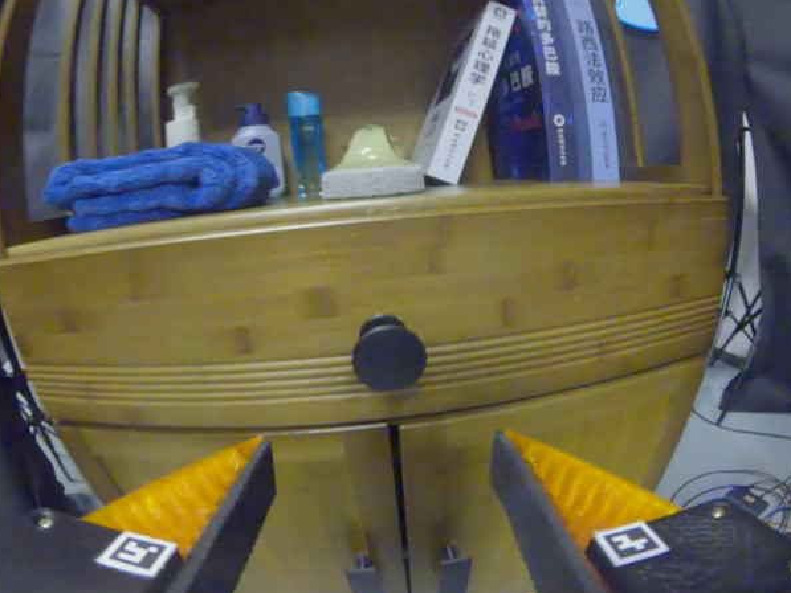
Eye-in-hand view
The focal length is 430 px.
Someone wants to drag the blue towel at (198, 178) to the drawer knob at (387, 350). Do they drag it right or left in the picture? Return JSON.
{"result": "right"}
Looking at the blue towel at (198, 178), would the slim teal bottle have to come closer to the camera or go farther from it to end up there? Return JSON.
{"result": "closer"}
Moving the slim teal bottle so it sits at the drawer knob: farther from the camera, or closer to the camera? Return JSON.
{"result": "closer"}
